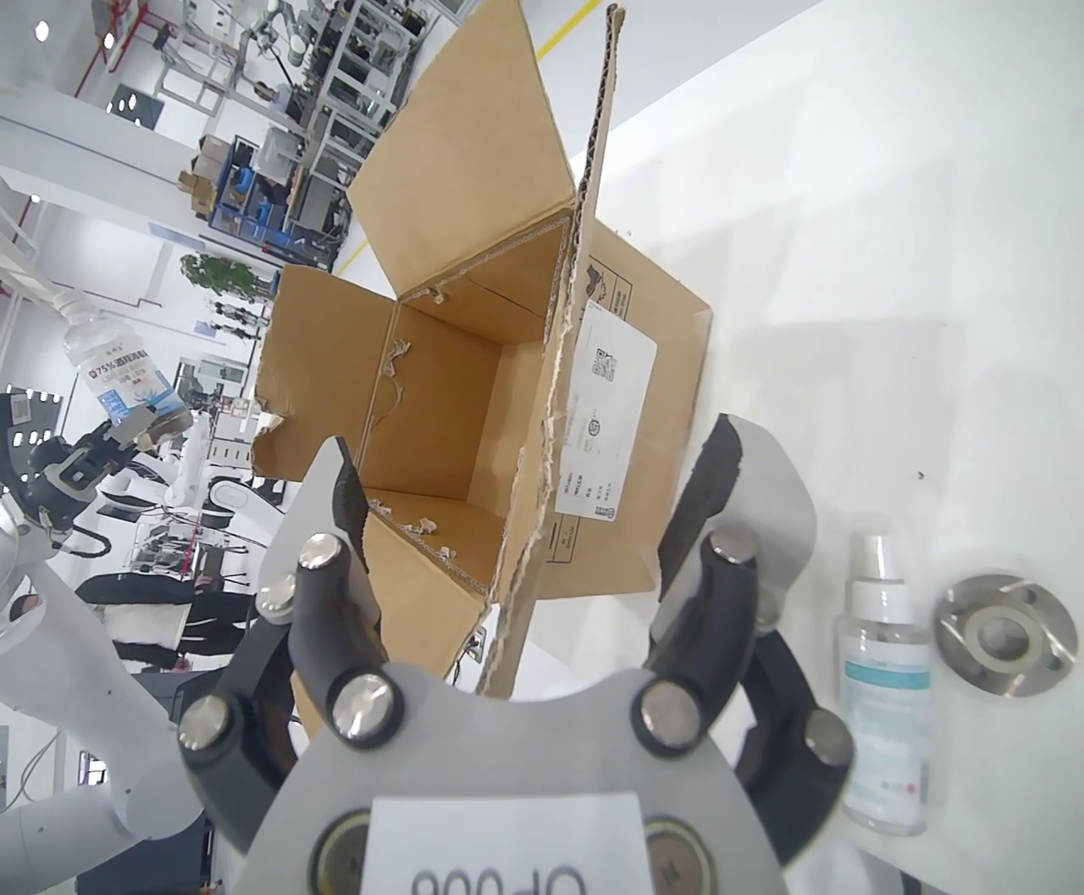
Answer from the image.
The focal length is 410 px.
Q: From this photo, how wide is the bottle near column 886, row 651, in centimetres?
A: My estimate is 3.8 centimetres.
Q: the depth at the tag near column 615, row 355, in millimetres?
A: 257 millimetres, roughly.
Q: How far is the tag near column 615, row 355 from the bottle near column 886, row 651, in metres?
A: Close to 0.207 metres.
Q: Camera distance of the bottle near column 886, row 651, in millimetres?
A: That's 179 millimetres.
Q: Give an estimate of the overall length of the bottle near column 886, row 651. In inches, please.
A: About 5.5 inches, I think.
